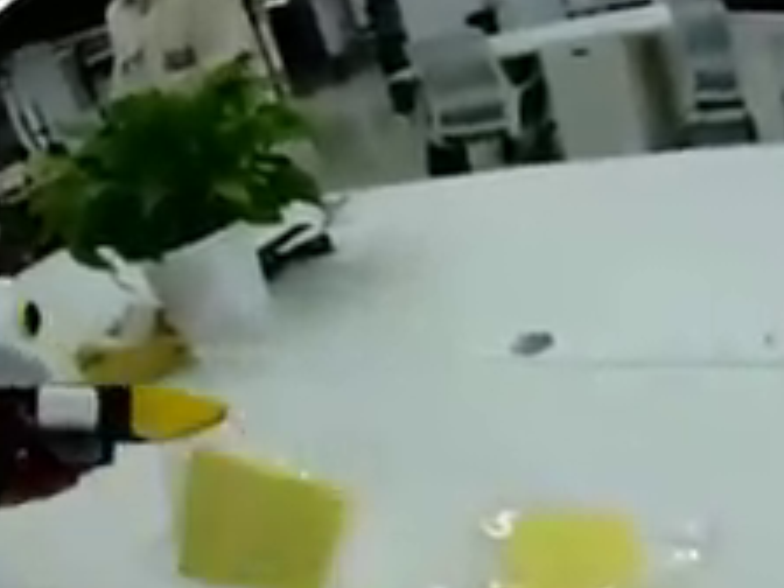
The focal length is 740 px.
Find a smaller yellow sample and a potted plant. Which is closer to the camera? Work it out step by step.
Smaller yellow sample: pixel (575, 572), depth ≈ 35.5 cm
Potted plant: pixel (180, 169), depth ≈ 83.2 cm
Compare the depths: 35.5 < 83.2
Closer to the camera: smaller yellow sample
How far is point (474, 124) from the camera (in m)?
3.527
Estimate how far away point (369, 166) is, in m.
5.348
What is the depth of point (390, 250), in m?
1.030
